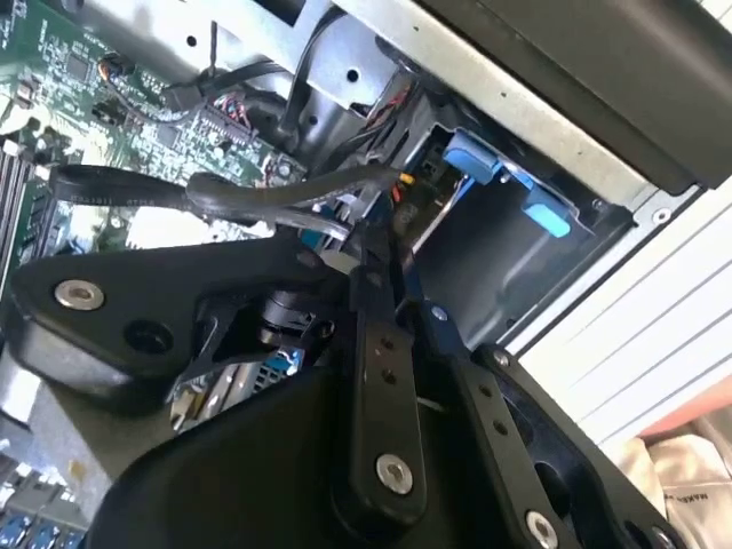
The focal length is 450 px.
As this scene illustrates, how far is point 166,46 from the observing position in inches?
10.39

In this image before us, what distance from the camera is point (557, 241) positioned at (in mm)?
177

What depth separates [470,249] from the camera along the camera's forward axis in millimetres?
232

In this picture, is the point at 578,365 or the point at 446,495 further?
the point at 578,365

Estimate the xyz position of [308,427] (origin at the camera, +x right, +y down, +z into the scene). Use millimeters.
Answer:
(-9, 25, 73)

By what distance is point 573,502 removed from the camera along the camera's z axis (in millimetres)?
88

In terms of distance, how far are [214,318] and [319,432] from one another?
34mm

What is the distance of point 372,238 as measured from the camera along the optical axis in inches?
5.52

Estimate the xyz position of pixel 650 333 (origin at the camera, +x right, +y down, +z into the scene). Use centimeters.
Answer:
(23.0, 4.8, 36.1)

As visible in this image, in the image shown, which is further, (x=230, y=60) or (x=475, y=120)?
(x=230, y=60)

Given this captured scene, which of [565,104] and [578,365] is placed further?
[578,365]

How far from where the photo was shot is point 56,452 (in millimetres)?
65

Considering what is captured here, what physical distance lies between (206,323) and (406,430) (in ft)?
0.147

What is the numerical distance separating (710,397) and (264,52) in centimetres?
60.8

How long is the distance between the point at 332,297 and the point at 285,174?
0.641 ft

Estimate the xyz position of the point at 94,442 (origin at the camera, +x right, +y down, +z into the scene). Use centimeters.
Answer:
(-3.7, 2.3, 6.1)

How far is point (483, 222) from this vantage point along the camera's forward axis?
0.236 metres

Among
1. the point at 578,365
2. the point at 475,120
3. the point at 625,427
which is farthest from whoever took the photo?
the point at 625,427

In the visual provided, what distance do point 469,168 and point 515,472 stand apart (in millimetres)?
94

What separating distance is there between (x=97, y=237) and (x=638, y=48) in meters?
0.332

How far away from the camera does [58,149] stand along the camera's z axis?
28.6 centimetres

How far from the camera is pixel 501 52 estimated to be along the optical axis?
11.3 centimetres

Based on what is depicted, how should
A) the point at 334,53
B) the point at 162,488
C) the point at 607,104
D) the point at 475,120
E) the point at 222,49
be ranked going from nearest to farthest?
the point at 162,488 < the point at 607,104 < the point at 475,120 < the point at 334,53 < the point at 222,49
